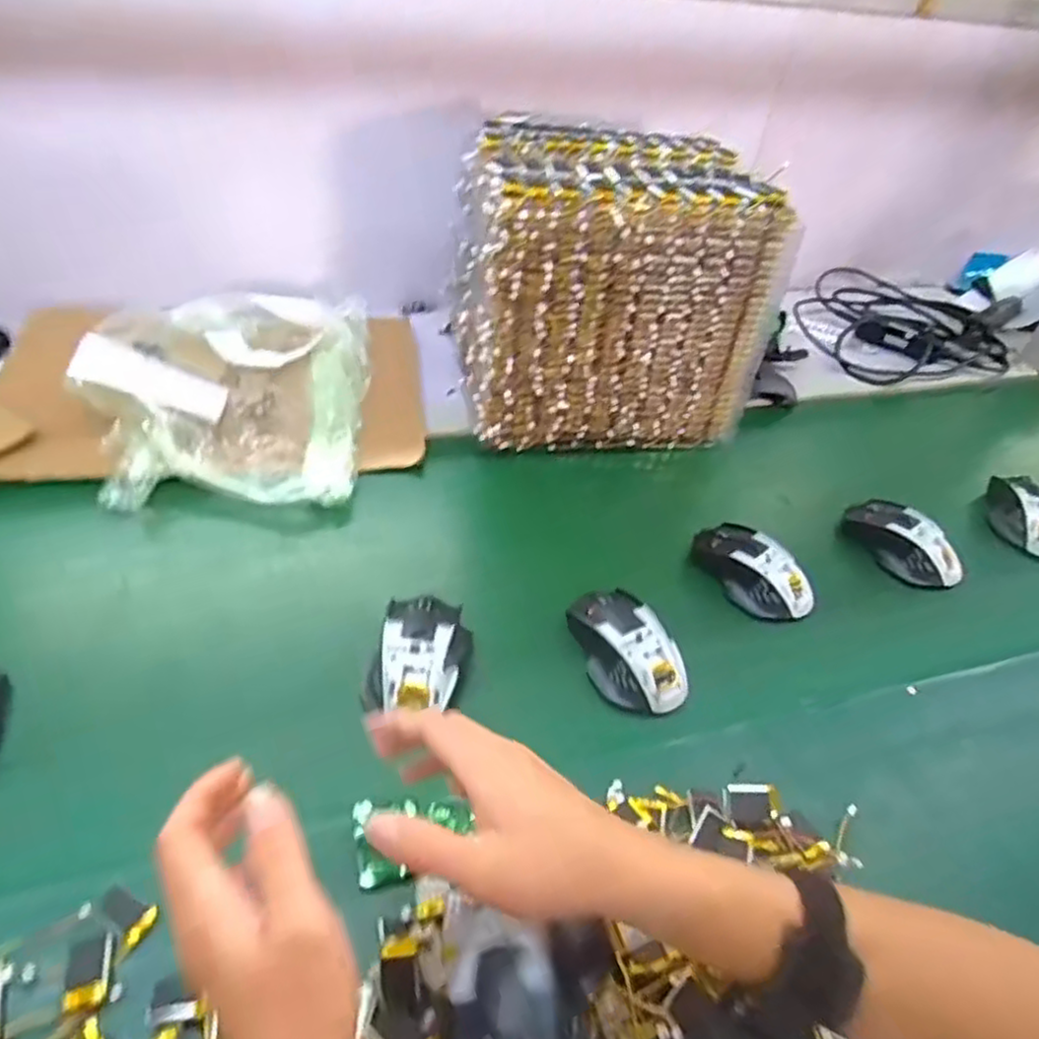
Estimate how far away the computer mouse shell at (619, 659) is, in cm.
56.7
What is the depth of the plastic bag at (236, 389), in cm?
74.5
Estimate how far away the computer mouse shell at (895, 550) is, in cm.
69.7
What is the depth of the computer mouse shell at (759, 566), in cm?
64.8
